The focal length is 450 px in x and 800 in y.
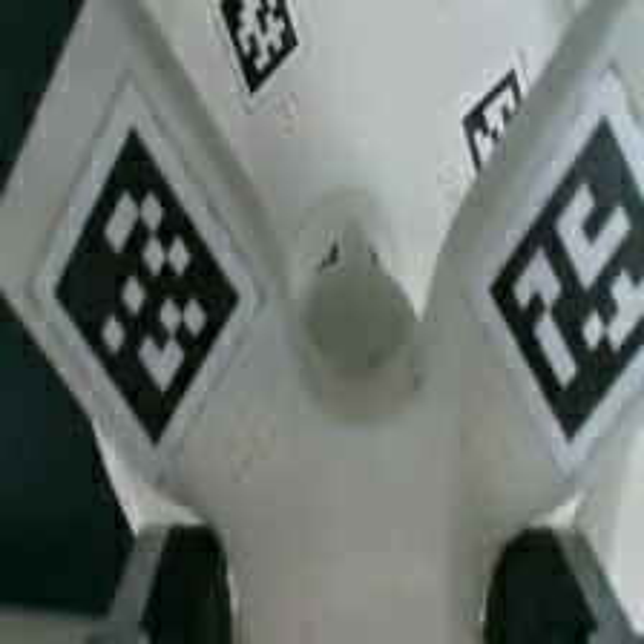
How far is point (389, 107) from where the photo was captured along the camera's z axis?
0.137 metres

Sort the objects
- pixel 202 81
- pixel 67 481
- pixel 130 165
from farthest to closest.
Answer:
pixel 67 481 > pixel 202 81 > pixel 130 165

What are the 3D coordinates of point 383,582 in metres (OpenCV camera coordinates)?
(0.008, 0.021, 0.064)

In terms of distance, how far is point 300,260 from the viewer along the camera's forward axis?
14.0 cm

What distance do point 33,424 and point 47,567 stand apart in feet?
0.130

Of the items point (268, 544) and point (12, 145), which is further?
point (12, 145)

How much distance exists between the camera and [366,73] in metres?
0.135

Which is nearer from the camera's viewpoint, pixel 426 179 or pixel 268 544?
pixel 268 544

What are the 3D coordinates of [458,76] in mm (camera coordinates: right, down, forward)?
(39, -40, 136)

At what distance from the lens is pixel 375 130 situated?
13.9 centimetres

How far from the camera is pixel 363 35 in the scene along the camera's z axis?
0.134 meters

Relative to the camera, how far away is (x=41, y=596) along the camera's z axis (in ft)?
0.671

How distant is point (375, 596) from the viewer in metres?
0.065

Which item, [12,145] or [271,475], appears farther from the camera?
[12,145]

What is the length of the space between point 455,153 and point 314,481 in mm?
98

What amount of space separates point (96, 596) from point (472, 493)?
19.9cm

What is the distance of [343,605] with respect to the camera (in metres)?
0.065

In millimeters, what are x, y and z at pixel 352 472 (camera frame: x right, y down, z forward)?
(3, 12, 61)

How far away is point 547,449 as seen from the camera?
5.8 cm

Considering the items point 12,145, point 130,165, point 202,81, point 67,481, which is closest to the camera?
point 130,165

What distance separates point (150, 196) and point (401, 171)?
0.328 feet

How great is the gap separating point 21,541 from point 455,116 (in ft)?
0.672
